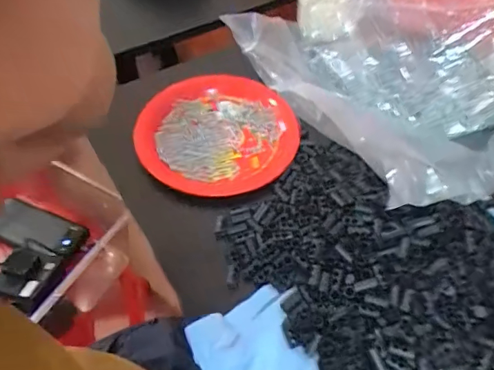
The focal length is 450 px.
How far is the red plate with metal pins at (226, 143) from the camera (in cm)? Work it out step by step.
Opposite edges: (132, 136), (300, 136)
Actual span ≈ 17.9 cm
Span in the image = 300 − 132 = 168 px
Distance = focal length × actual span / span in the image = 450 × 17.9 / 168 = 47.9 cm
